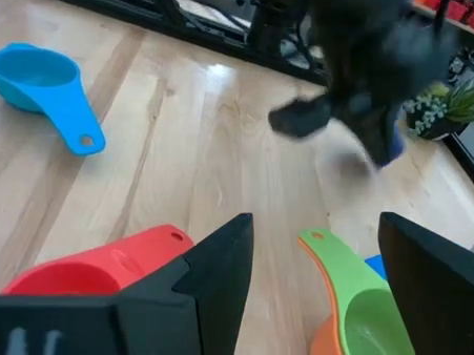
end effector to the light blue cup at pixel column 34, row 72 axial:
22 cm
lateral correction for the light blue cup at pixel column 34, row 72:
left
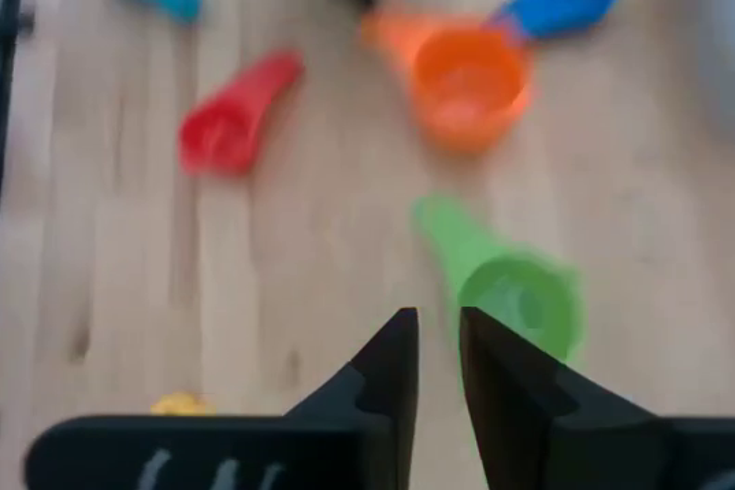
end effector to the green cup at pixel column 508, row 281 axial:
17 cm
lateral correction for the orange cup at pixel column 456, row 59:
right
